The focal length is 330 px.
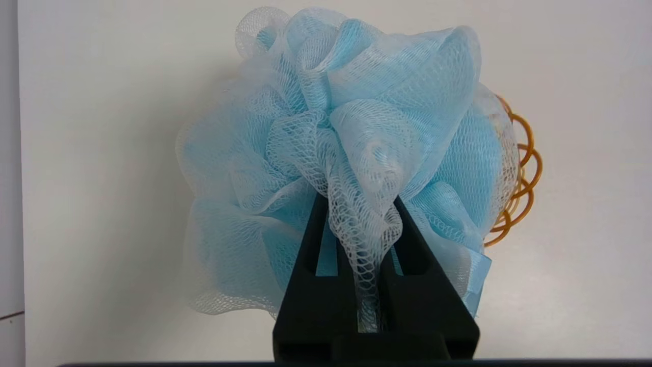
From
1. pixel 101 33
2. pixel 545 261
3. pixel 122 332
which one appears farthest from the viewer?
pixel 101 33

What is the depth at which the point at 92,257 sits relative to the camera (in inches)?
12.38

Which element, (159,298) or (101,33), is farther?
(101,33)

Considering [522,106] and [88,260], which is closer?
[522,106]

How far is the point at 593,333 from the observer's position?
268 millimetres

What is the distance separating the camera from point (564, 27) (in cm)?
28.8

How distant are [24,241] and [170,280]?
157 millimetres

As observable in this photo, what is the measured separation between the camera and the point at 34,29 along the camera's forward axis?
34.5cm

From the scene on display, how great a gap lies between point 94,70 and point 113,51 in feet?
0.092

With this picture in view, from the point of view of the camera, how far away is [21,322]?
0.313 m

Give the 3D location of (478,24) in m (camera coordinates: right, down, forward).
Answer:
(0.139, -0.146, 0.296)

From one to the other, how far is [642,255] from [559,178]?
0.288ft

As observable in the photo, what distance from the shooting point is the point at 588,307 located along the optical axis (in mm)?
269

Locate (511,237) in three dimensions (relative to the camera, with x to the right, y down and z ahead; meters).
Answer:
(0.159, 0.044, 0.278)

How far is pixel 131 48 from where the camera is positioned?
33.1cm

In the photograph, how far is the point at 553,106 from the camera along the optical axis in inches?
11.14

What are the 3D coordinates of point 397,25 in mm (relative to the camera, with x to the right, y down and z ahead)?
(66, -148, 301)

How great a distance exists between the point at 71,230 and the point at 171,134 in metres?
0.137

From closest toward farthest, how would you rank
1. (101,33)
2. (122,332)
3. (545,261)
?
(545,261) < (122,332) < (101,33)

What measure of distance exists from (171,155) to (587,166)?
37.3 centimetres

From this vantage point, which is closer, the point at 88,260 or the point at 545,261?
the point at 545,261

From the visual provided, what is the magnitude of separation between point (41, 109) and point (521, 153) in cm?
46.9

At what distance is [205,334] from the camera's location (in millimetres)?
296
